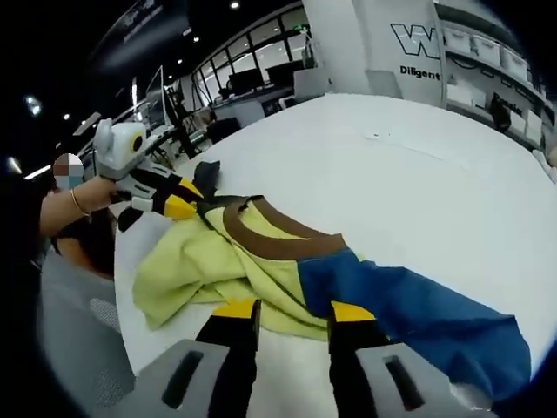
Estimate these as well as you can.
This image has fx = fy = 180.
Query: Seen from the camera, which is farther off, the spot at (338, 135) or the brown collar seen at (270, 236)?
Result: spot at (338, 135)
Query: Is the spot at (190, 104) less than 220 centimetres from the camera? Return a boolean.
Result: false
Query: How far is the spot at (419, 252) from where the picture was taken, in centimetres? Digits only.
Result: 14.7
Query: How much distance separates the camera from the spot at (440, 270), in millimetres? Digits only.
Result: 126
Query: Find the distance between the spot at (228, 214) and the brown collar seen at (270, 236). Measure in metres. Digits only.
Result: 0.060
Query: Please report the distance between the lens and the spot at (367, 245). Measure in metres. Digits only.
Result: 0.171
